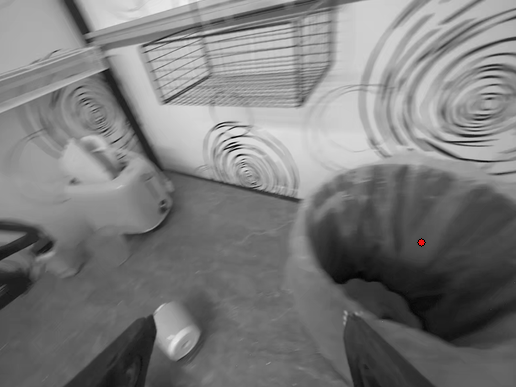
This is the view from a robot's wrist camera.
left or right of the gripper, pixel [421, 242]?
right

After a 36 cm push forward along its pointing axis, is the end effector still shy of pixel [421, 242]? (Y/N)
N

